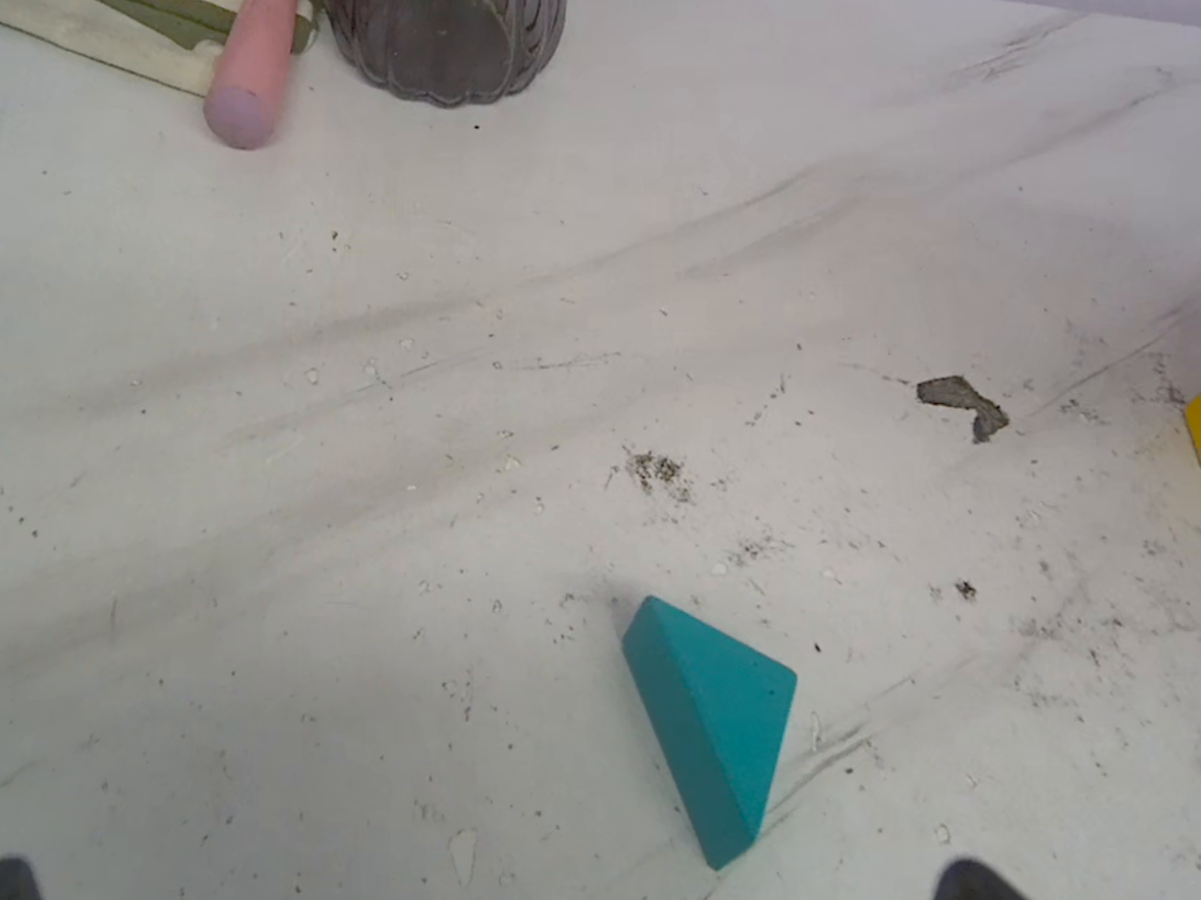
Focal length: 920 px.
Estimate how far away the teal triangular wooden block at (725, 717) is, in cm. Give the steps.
Real span ≈ 3.7 cm
Endpoints: (658, 743), (796, 690)
Span in the image = √((796 - 658)² + (743 - 690)²) = 148 px
Depth = focal length · real span / span in the image = 920 · 3.7 / 148 = 23.0 cm
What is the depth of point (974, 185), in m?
0.406
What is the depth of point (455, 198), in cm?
35.7
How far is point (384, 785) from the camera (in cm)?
22.8
